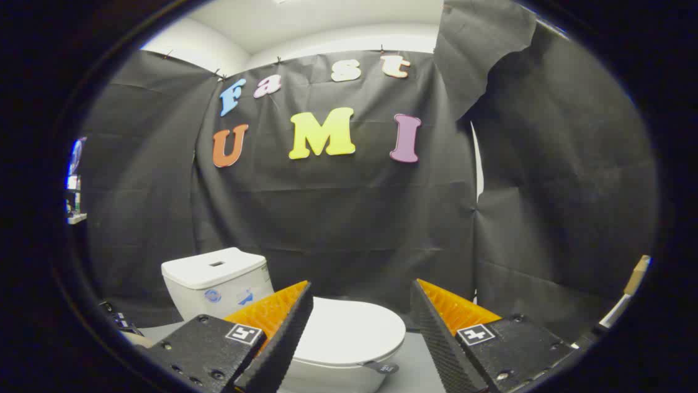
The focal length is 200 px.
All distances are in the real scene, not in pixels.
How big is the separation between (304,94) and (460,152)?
1.053 m

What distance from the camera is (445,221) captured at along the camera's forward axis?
934 millimetres

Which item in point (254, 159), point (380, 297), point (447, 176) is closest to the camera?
point (447, 176)

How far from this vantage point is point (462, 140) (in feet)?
2.764

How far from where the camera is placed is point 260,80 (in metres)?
1.238

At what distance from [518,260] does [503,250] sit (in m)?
0.107

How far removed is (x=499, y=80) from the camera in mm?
428

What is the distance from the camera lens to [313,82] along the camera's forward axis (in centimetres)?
115.7

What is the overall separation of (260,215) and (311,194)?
15.76 inches

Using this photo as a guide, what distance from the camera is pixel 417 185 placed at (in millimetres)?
1019

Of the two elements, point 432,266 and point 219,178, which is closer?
point 432,266

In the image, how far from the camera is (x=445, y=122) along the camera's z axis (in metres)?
0.911

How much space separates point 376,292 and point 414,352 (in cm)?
50.9

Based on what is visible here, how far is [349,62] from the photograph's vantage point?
3.573 feet

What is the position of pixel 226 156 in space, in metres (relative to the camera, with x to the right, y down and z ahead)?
(-0.942, -0.361, 1.284)

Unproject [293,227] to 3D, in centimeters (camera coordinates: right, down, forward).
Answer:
(-33.7, 21.1, 117.0)

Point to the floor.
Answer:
(416, 383)
